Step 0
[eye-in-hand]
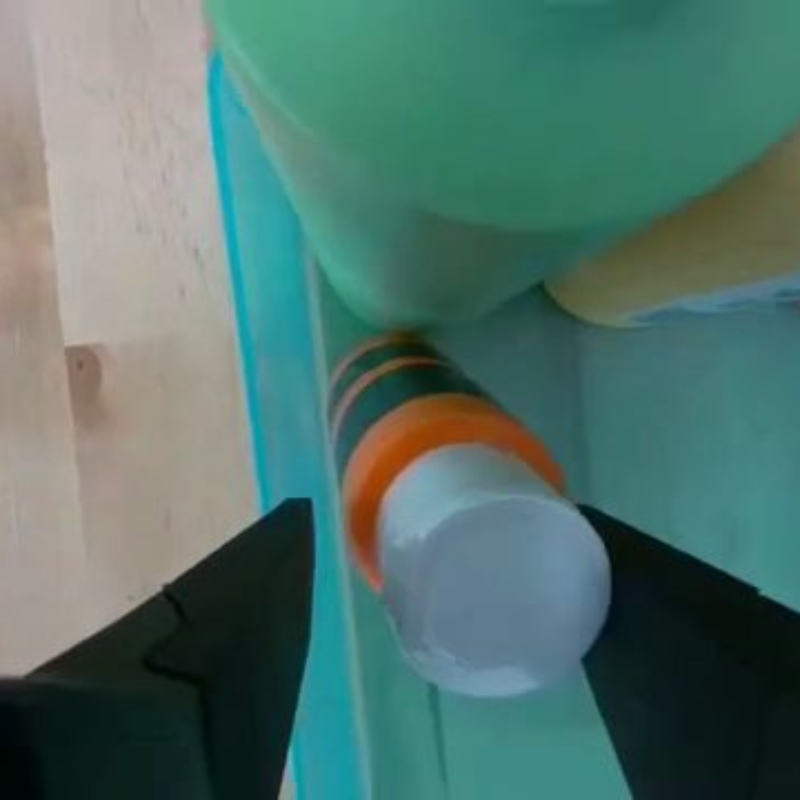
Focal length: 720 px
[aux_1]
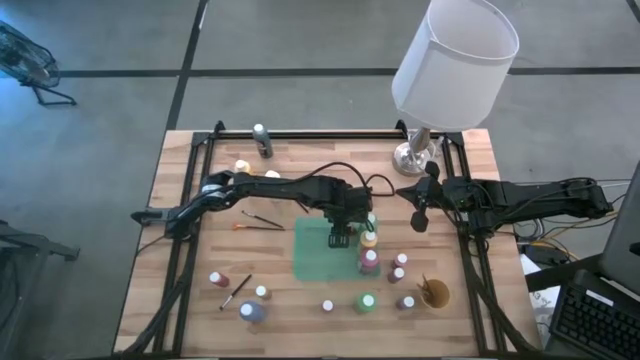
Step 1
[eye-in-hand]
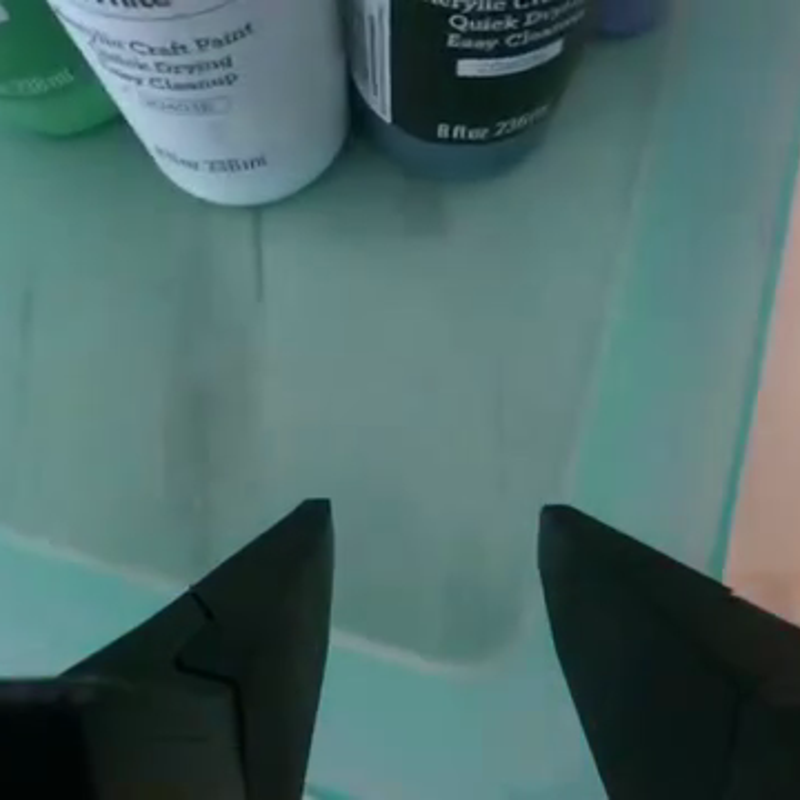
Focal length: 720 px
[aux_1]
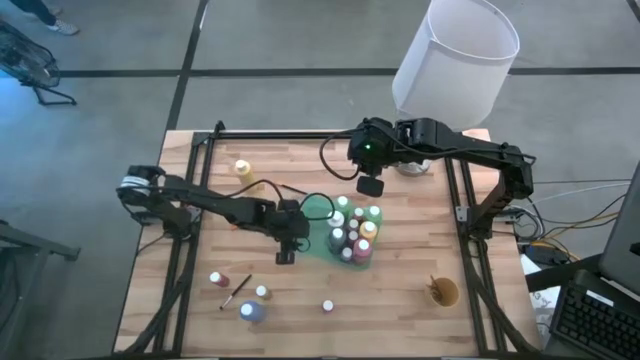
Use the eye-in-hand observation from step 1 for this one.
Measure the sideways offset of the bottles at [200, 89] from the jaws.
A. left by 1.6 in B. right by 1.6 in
A.
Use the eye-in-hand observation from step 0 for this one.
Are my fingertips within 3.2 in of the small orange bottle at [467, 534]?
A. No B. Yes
B.
